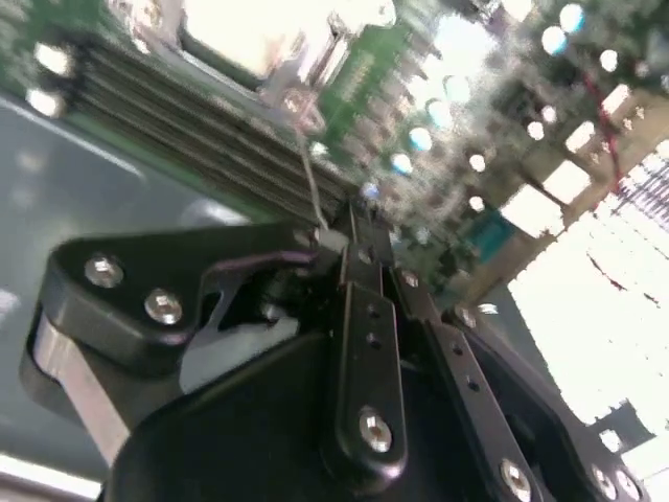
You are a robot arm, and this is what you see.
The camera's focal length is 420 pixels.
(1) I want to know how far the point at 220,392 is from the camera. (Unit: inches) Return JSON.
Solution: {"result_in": 2.5}
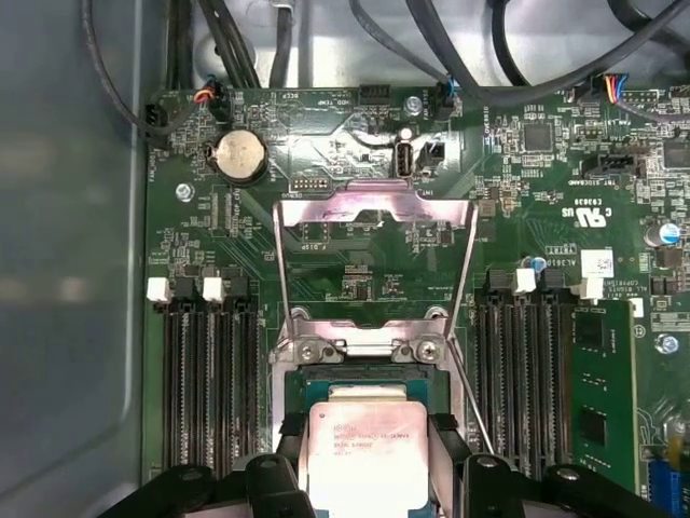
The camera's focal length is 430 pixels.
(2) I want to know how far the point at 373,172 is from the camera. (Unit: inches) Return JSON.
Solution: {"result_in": 6.9}
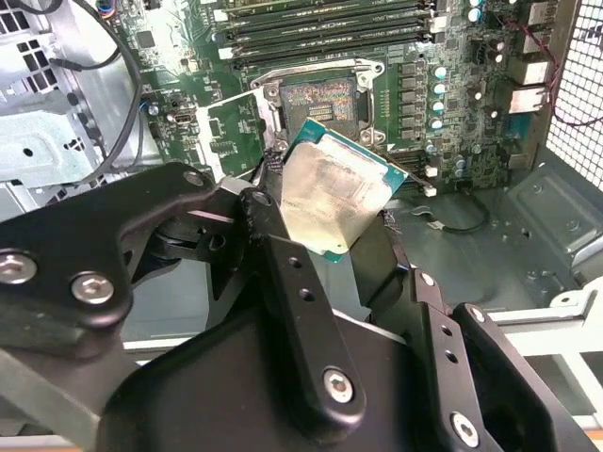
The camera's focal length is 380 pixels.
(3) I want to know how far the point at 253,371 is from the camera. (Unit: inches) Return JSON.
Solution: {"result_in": 2.6}
